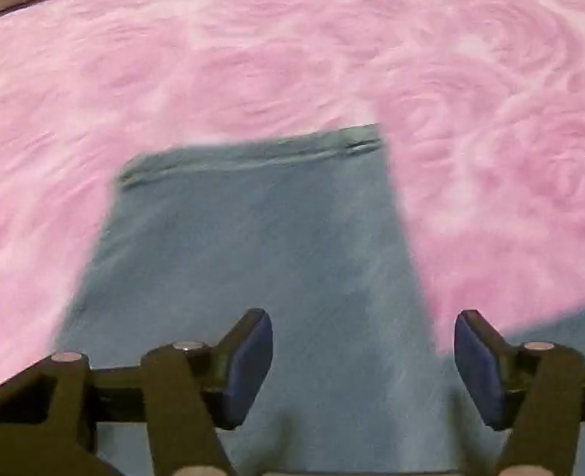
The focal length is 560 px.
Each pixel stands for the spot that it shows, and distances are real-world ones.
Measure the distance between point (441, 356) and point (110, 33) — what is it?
42.3 centimetres

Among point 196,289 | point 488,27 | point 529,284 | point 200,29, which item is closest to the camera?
point 529,284

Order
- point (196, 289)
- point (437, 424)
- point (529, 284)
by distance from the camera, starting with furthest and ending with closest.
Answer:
point (196, 289) > point (529, 284) > point (437, 424)

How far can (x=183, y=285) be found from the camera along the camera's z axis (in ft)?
0.907

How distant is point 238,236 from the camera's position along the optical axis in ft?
0.945

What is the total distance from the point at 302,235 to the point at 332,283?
3.3cm

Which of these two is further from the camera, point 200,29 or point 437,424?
point 200,29

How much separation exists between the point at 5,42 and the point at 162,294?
1.423ft

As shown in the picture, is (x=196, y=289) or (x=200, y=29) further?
(x=200, y=29)

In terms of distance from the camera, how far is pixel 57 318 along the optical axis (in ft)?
0.912

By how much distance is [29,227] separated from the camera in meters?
0.330

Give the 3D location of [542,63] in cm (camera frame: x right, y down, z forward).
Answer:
(16.7, -11.7, 33.8)

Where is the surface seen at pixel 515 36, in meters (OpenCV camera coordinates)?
(0.160, -0.145, 0.364)

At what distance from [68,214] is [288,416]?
0.641 ft

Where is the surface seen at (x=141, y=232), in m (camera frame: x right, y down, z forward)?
(-0.085, -0.002, 0.306)

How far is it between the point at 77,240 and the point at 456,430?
0.232m

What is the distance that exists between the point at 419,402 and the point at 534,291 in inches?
2.93

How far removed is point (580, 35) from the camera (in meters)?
0.352

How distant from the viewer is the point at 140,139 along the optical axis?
366 mm

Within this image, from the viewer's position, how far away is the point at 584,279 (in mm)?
230

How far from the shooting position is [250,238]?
0.940 feet

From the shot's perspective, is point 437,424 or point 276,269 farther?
point 276,269

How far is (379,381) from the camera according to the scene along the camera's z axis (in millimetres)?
223
